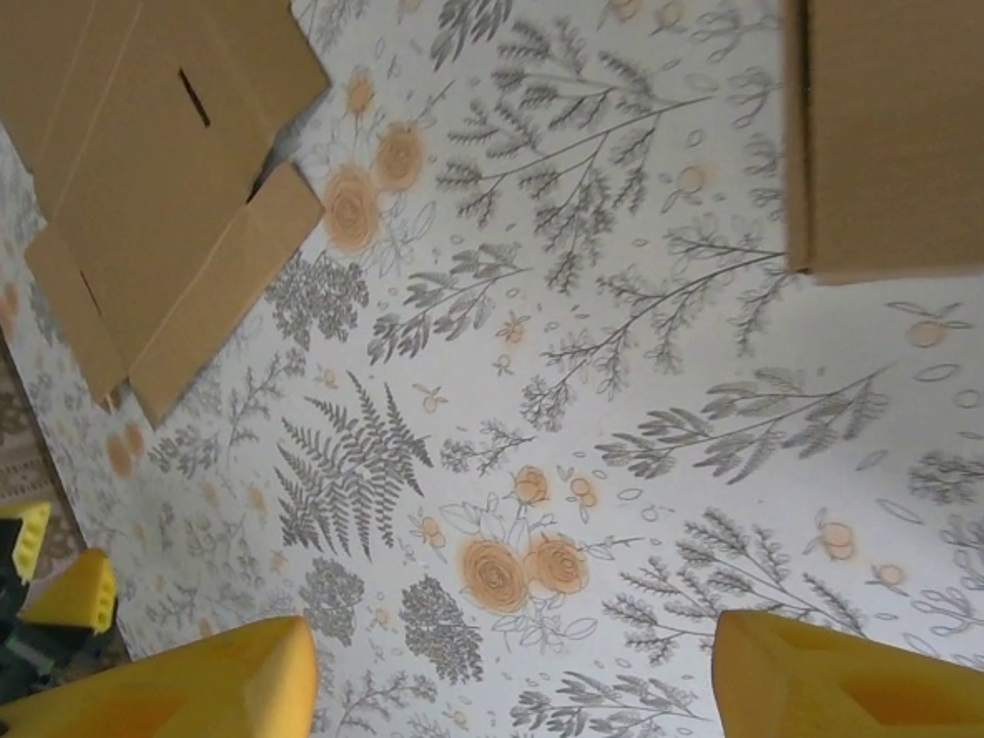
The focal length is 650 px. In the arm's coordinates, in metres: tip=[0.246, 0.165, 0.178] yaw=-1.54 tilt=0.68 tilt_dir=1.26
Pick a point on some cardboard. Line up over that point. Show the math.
Cardboard: at (145, 108)
Where the gripper would land: (799, 411)
Error right in the image ≈ -0.375 m
Error up in the image ≈ 0.143 m
Image right, in the arm's axes = (cos(yaw), sin(yaw)) = (cos(-1.54), sin(-1.54)) = (0.031, -1.000)
Image up, in the arm's axes = (-sin(yaw), cos(yaw)) = (1.000, 0.031)
Move = error right × image right + error up × image up = -0.375 × (0.031, -1.000) + 0.143 × (1.000, 0.031) = (0.131, 0.379) m
New position = tip + move = (0.246, 0.165) + (0.131, 0.379) = (0.377, 0.544) m
Distance to move = √(0.131² + 0.379²) = 0.401 m
Lined up before the move (within 0.02 m)? 0.401 ≥ 0.02, so no
